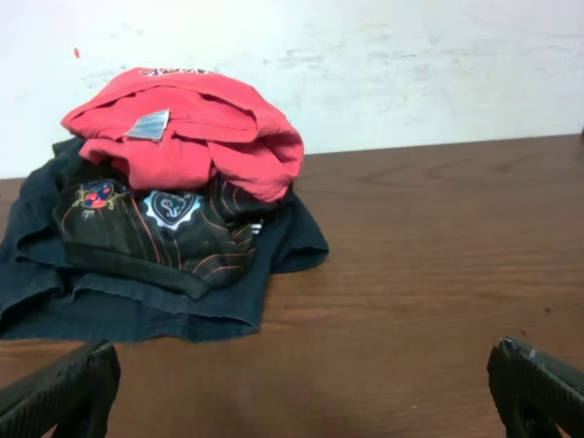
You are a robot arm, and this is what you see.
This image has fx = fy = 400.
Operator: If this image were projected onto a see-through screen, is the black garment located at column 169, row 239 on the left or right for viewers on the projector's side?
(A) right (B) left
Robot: (B) left
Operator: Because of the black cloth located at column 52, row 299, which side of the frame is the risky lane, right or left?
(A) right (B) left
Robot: (B) left
